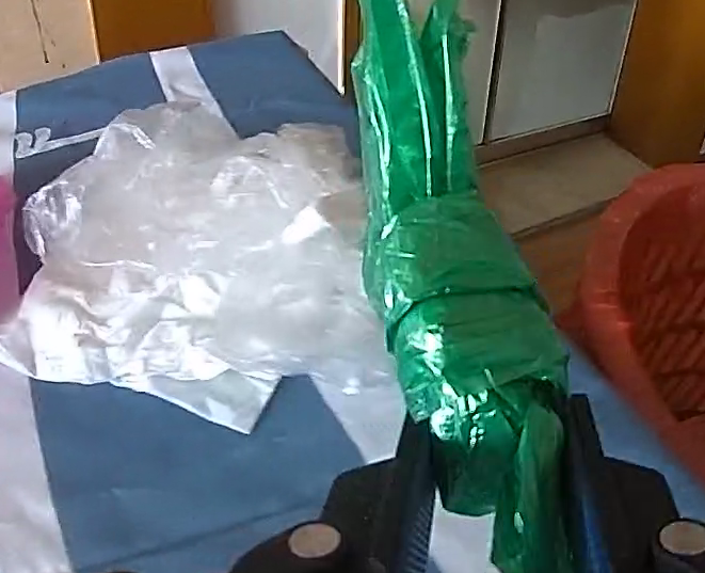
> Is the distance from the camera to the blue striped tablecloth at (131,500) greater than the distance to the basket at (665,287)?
no
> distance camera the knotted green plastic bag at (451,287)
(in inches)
4.3 in
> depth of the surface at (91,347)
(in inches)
9.3 in
